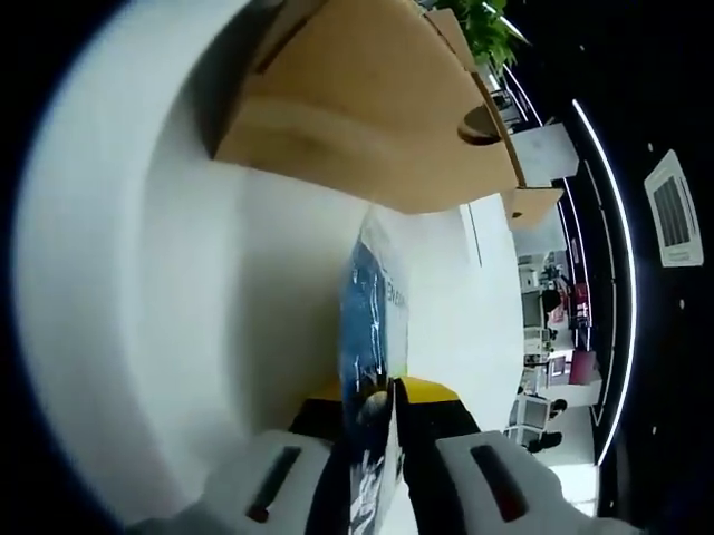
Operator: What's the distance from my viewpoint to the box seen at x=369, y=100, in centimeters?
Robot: Seen from the camera, the box seen at x=369, y=100 lies at a depth of 6.2 cm.
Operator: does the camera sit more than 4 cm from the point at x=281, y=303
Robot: yes
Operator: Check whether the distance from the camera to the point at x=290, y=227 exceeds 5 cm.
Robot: yes
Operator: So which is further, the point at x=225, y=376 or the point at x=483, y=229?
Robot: Of the point at x=225, y=376 and the point at x=483, y=229, the one sitting further away is the point at x=483, y=229.
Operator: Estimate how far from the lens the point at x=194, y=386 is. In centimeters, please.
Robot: The point at x=194, y=386 lies at roughly 6.2 cm from the camera.
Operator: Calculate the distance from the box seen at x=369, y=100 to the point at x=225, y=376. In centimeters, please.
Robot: The segment joining the box seen at x=369, y=100 and the point at x=225, y=376 has a length of 11.3 cm.
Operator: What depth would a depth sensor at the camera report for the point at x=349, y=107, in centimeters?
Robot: The point at x=349, y=107 lies at roughly 6.5 cm from the camera.
